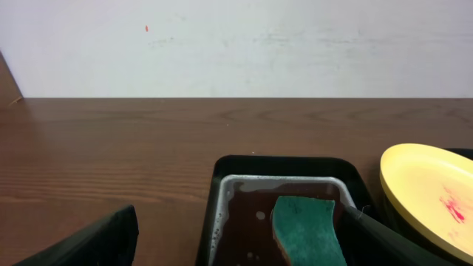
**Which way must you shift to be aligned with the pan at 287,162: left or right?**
Right

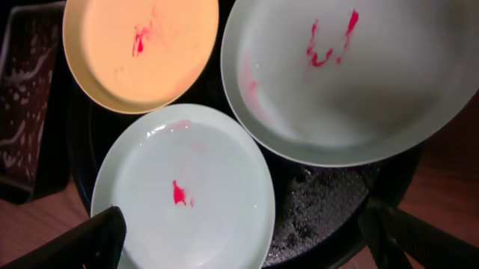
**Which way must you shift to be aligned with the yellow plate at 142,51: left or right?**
Left

